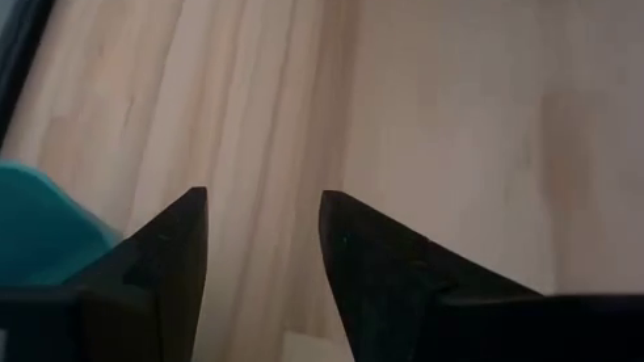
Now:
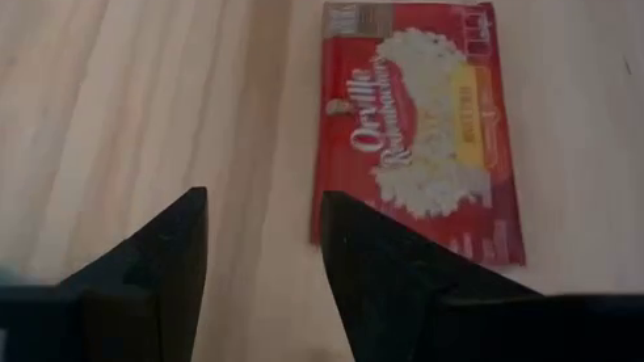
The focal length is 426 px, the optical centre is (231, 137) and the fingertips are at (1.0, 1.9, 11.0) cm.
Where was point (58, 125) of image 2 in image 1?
[144, 109]
